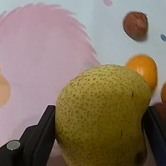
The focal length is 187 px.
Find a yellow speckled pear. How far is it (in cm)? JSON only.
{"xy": [101, 122], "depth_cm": 8.6}
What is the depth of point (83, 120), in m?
0.087
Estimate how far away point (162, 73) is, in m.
0.221
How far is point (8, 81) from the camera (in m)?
0.153
